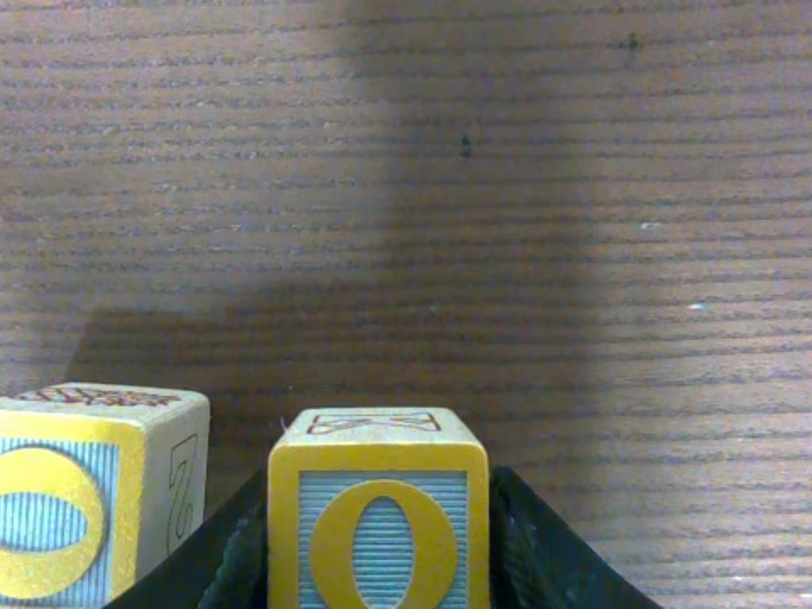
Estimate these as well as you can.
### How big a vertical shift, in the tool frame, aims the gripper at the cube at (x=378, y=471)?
Roughly 2 centimeters up.

